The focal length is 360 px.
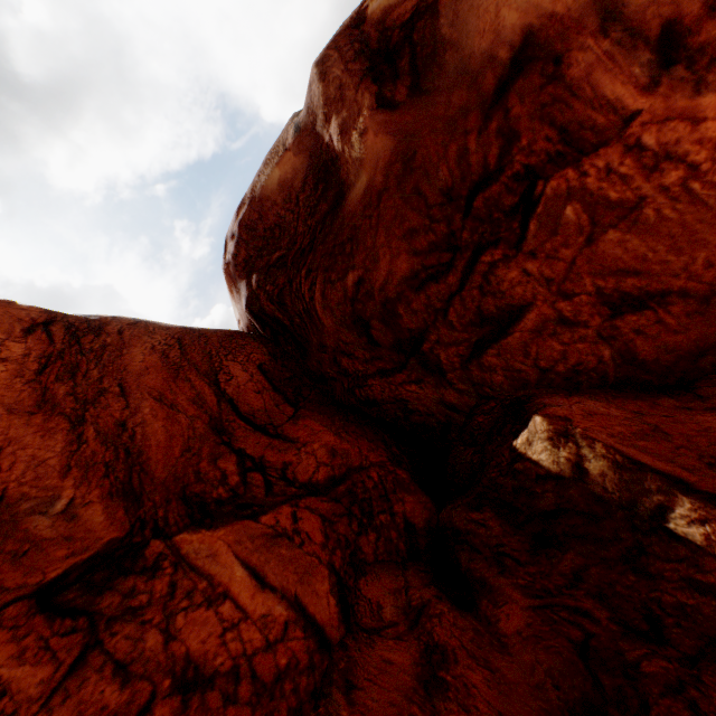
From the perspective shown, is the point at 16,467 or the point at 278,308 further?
the point at 278,308

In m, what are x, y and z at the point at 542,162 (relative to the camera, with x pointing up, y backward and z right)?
(3.37, -6.17, 3.17)

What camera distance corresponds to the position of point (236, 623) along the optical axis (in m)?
4.98

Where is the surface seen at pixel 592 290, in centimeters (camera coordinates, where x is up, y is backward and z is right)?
(124, -657, 430)

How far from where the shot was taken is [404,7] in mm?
7906

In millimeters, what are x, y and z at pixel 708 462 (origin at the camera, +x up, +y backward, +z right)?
(-1486, -5086, 4983)

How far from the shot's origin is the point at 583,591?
4.93 meters

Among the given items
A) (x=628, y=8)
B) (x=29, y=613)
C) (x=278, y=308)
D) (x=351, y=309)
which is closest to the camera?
(x=29, y=613)

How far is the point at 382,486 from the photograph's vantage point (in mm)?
8672

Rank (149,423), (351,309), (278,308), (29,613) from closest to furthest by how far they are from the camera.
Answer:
(29,613) → (149,423) → (351,309) → (278,308)

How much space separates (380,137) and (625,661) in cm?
960

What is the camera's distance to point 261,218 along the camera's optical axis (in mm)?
11922

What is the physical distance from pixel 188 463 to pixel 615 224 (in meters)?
8.99

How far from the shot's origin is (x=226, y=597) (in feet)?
17.0

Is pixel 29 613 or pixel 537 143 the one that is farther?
pixel 537 143

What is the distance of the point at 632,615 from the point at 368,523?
4.64 m

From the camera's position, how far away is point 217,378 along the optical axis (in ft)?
32.0

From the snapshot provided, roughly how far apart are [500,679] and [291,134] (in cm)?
1282

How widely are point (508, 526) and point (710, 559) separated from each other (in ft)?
8.66

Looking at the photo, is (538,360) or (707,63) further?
(538,360)

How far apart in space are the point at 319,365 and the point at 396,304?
12.8 ft

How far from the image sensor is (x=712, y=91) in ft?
15.8

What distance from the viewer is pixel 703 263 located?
18.7 ft
